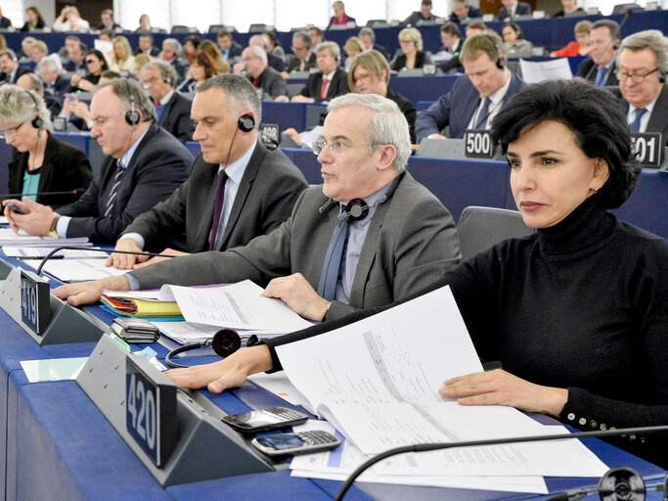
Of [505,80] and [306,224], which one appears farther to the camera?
[505,80]

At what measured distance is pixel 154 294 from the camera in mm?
1801

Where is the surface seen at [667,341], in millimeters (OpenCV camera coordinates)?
(487, 132, 1164)

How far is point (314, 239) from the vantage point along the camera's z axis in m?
2.01

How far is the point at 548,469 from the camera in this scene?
2.94 ft

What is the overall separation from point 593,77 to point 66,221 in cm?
486

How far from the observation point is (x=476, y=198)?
356cm

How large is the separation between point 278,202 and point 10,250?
2.76ft

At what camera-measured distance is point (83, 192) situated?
3788 mm

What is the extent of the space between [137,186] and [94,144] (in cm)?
242

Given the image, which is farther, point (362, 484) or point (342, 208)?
point (342, 208)

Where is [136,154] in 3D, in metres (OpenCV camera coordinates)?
(-0.76, -0.37, 3.10)

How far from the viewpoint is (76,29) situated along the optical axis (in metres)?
14.0

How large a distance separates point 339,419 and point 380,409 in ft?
0.26

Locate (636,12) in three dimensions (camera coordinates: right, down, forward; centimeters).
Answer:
(343, -270, 905)

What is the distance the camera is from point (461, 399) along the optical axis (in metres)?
1.12

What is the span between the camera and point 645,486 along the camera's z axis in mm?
771

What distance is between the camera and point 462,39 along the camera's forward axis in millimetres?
9940

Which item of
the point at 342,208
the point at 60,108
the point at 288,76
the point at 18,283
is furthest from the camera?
the point at 288,76

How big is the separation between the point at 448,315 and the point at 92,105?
232cm

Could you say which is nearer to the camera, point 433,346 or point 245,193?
point 433,346

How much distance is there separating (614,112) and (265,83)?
720cm

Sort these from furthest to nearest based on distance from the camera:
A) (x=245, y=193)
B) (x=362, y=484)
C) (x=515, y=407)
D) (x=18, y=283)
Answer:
1. (x=245, y=193)
2. (x=18, y=283)
3. (x=515, y=407)
4. (x=362, y=484)
